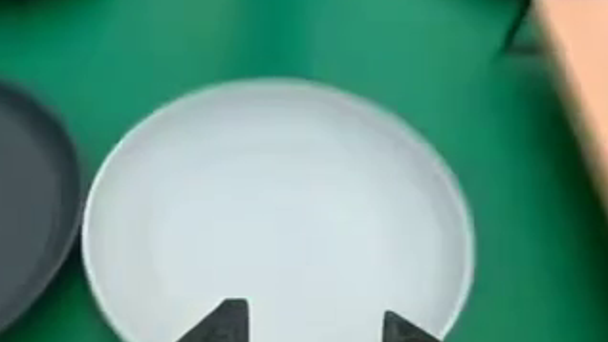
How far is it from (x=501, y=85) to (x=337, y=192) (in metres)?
0.154

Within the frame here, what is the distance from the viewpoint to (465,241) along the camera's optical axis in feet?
1.041

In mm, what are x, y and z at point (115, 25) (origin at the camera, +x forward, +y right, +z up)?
(423, -130, 100)

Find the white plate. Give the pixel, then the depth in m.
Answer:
(278, 237), 0.325 m

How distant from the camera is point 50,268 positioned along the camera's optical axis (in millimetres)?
280

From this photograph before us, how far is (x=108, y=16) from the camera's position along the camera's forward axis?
429mm

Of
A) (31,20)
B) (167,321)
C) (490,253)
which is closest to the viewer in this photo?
(167,321)

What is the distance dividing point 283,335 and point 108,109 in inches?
7.09

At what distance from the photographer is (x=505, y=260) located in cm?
33.8

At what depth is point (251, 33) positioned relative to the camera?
0.434 meters

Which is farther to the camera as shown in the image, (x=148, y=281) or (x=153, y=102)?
(x=153, y=102)

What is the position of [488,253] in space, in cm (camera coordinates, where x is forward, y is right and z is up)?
(34.0, 9.8, -4.5)

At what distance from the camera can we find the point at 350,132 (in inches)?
14.27

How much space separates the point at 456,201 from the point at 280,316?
11.2 cm

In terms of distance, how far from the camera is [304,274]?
0.314m

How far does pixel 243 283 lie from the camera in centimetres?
30.5

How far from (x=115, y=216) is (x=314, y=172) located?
0.113m

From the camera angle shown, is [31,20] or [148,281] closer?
[148,281]
